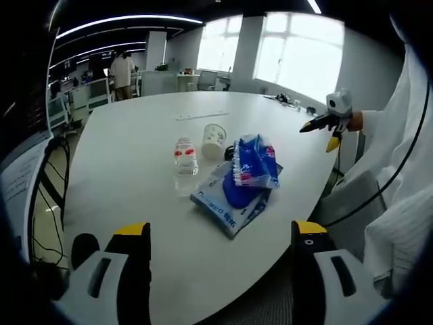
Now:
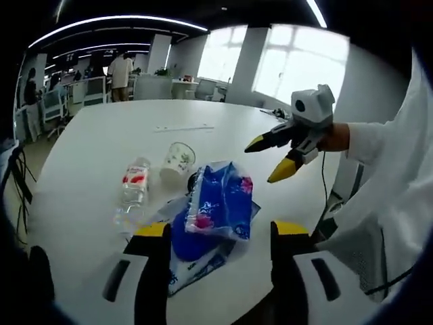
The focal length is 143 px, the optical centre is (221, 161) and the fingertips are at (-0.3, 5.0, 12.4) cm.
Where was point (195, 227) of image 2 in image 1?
[241, 181]
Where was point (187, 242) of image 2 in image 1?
[237, 194]
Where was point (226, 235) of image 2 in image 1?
[264, 185]
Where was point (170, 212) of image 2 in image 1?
[219, 174]
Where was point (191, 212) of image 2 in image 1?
[236, 171]
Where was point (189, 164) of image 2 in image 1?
[223, 140]
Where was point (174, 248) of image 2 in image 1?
[228, 200]
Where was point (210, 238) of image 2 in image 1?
[253, 188]
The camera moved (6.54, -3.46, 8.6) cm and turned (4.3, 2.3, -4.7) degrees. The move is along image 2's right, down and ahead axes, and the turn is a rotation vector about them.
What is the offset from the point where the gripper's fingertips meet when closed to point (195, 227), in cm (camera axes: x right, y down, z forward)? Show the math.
Same point in image 1: (241, 181)
Lens distortion: too large to triangulate
Depth by eye ~ 19.5 cm
Right of the camera ~ -3.9 cm
Down from the camera ~ 9.9 cm
Offset = (right, down, depth) - fingertips = (-3.9, 9.9, 19.5) - (-0.3, 5.0, 12.4) = (-3.6, 4.9, 7.1) cm
Between the fingers? no
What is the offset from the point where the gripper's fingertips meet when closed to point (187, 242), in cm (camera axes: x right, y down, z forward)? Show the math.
Same point in image 1: (237, 194)
Lens distortion: too large to triangulate
Depth by eye ~ 18.1 cm
Right of the camera ~ -5.0 cm
Down from the camera ~ 12.0 cm
Offset = (right, down, depth) - fingertips = (-5.0, 12.0, 18.1) - (-0.3, 5.0, 12.4) = (-4.7, 7.0, 5.7) cm
Between the fingers? no
